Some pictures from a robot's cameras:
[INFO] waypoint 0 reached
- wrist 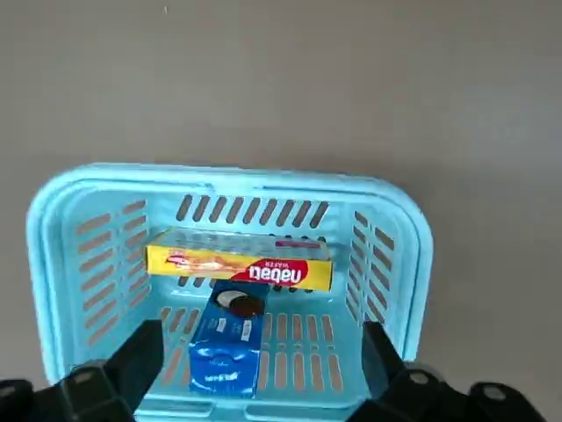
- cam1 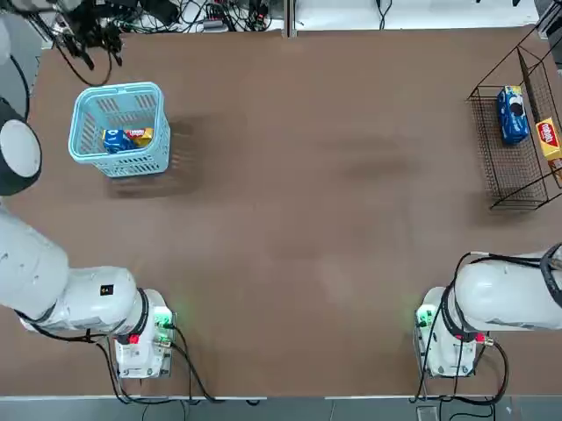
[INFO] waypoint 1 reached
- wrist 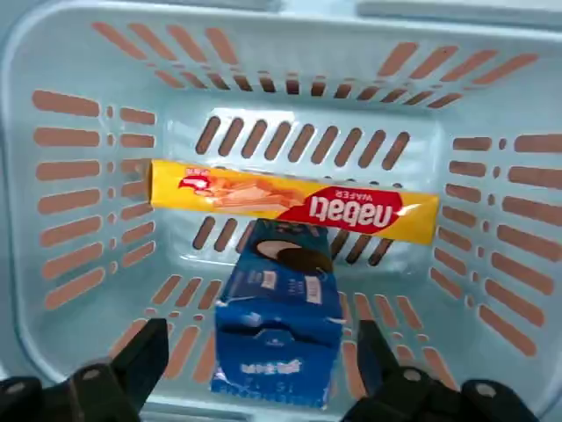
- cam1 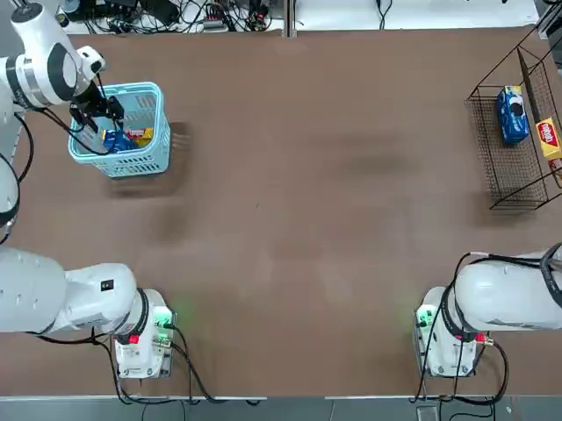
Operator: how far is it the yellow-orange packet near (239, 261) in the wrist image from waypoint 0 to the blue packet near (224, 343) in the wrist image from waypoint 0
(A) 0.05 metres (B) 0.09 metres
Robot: B
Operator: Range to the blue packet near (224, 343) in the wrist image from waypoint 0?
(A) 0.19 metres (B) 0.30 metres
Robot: B
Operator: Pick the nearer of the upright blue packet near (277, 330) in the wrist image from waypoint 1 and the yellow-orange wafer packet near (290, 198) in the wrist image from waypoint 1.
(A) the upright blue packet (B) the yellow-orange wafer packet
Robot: A
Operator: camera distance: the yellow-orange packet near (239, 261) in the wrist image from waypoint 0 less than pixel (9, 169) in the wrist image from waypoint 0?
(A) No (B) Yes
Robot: B
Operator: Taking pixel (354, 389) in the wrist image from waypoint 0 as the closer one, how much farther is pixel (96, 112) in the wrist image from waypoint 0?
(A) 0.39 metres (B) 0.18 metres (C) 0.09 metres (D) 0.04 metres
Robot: C
